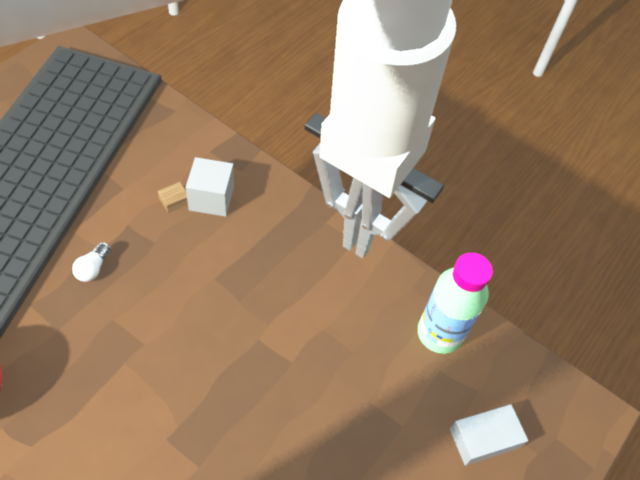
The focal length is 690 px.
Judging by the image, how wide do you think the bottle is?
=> 1.7 in
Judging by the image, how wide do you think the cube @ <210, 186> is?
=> 1.8 in
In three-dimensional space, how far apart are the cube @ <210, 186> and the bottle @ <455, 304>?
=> 10.6 in
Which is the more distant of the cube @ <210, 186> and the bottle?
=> The cube
